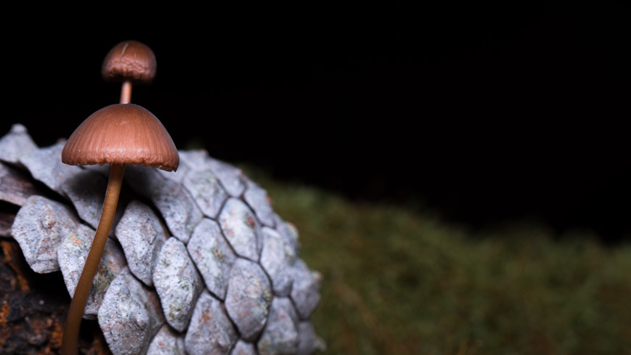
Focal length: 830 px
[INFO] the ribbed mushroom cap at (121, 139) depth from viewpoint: 12 cm.
